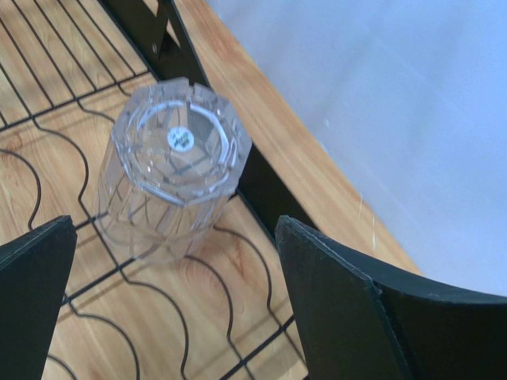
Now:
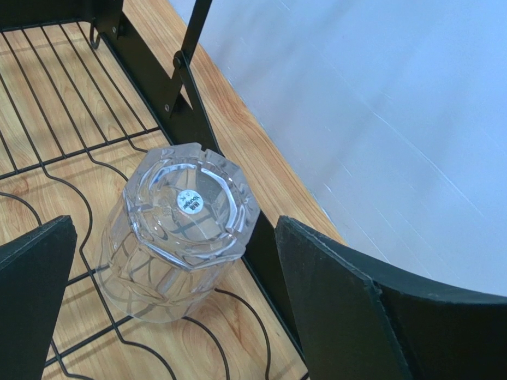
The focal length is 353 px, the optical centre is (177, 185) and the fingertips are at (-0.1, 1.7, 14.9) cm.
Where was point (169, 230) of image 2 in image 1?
[162, 168]
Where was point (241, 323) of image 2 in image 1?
[243, 259]
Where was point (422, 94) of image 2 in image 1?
[420, 16]
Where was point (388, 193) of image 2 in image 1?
[387, 123]
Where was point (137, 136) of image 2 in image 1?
[127, 81]
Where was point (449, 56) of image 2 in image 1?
out of view
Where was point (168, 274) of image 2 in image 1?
[166, 214]
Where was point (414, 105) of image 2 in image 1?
[412, 28]
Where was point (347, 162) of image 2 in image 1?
[344, 94]
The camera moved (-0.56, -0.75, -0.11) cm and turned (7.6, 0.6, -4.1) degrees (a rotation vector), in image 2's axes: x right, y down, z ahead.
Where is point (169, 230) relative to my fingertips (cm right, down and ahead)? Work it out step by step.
Match in image 1: (162, 168)
Lens distortion: small
Corrected for the turn = (162, 168) rotated by (-7.6, -0.6, 4.1) degrees = (158, 214)
Parallax in y = 214 - 230 = -16 px
Pixels from centre = 214 - 185 = 29 px
Depth = (focal length * move down - pixels from centre * move ahead) / parallax = (353 * (-0.75) - 29 * (-0.11)) / (-16) = (-264.75 - (-3.19)) / (-16) = -261.56 / (-16) = 16.3 cm
Right of the camera = (x - centre x) * depth / focal length = (169 - 177) * 16.3 / 353 = -0.4 cm
Down from the camera = (y - centre y) * depth / focal length = (230 - 185) * 16.3 / 353 = 2.1 cm
From the fingertips = (right, down, depth) - fingertips = (-0.4, 2.1, 16.3) - (-0.1, 1.7, 14.9) = (-0.3, 0.4, 1.4) cm
If I closed now, would that point be between the fingertips? maybe
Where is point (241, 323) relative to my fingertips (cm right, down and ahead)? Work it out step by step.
Match in image 1: (243, 259)
Lens distortion: small
Corrected for the turn = (243, 259) rotated by (-7.6, -0.6, 4.1) degrees = (234, 314)
Parallax in y = 314 - 323 = -9 px, too small to triangulate
Depth by eye ≈ 24.5 cm
Right of the camera = (x - centre x) * depth / focal length = (241 - 177) * 24.5 / 353 = 4.4 cm
Down from the camera = (y - centre y) * depth / focal length = (323 - 185) * 24.5 / 353 = 9.6 cm
From the fingertips = (right, down, depth) - fingertips = (4.4, 9.6, 24.5) - (-0.1, 1.7, 14.9) = (4.5, 7.9, 9.6) cm
If I closed now, would that point be between the fingertips? no
